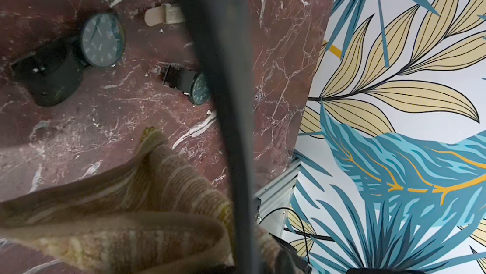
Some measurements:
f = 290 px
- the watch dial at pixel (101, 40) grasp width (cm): 3.3
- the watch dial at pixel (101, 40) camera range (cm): 22.2
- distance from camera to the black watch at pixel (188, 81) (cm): 30.1
